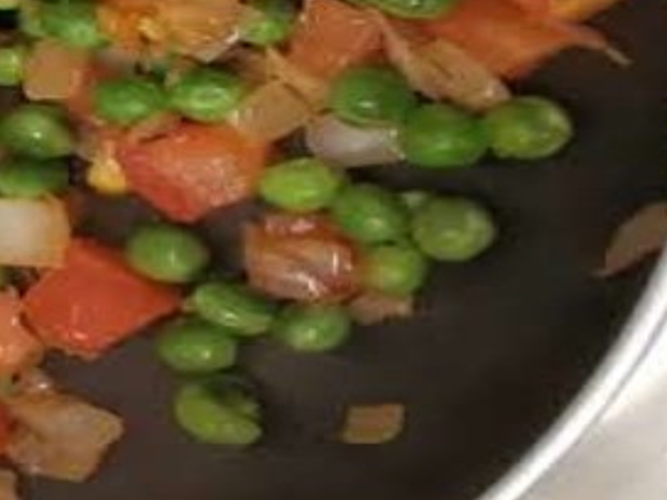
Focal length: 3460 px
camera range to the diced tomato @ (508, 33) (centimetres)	41.4
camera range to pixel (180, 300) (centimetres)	43.4
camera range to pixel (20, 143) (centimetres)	43.5
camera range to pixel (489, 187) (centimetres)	42.1
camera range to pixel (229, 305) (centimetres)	42.4
